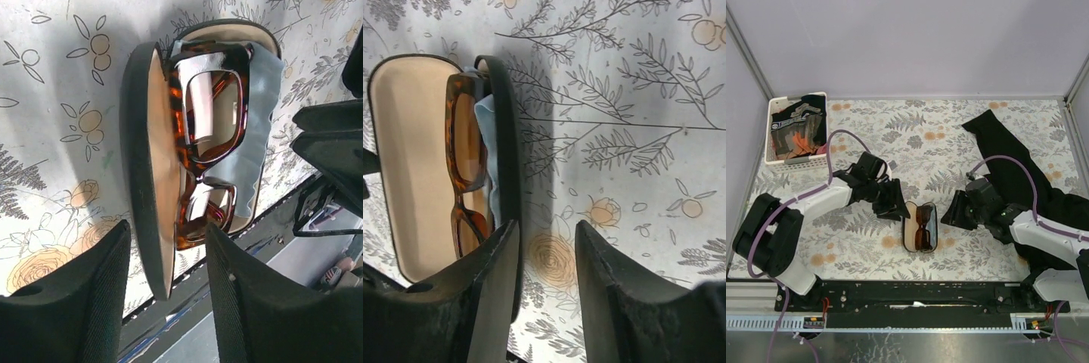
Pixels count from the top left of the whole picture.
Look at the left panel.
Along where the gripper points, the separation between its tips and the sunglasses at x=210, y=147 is 4.9 cm.
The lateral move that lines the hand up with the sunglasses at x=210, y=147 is 2.3 cm right.
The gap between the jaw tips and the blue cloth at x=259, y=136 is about 8.2 cm.
